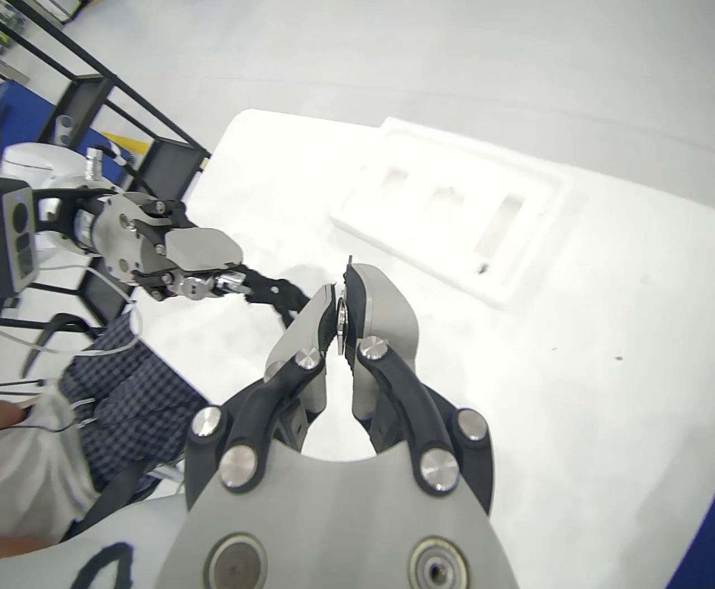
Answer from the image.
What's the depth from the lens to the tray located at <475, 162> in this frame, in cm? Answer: 39 centimetres
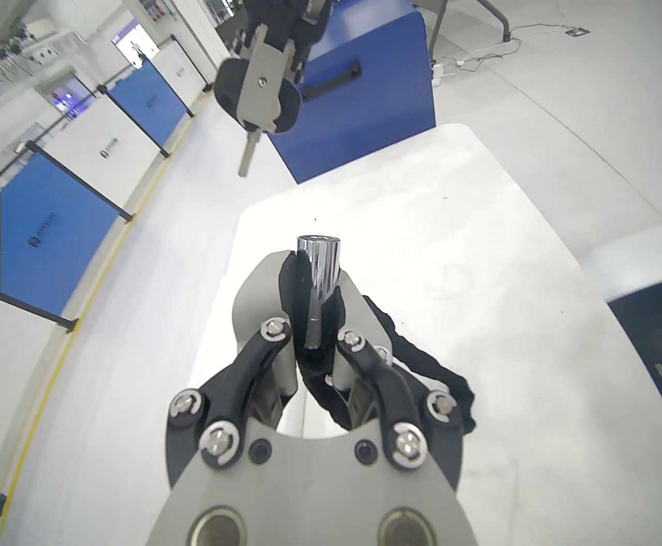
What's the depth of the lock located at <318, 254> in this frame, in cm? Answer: 11 centimetres
